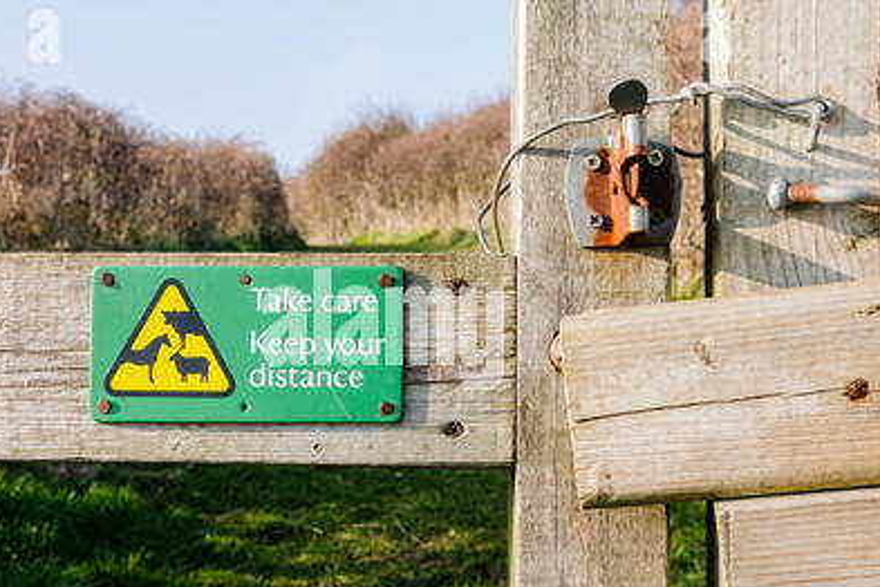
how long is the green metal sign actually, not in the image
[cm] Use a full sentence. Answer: The length of the green metal sign is about 16.5 cm.
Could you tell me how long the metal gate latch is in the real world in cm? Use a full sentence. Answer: Physically, the metal gate latch is about 8.4 cm in length.
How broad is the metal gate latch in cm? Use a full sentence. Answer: The span of the metal gate latch from edge to edge is 5.9 cm.
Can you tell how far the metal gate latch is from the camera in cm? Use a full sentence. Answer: The range from the camera to the metal gate latch is 67.9 cm.
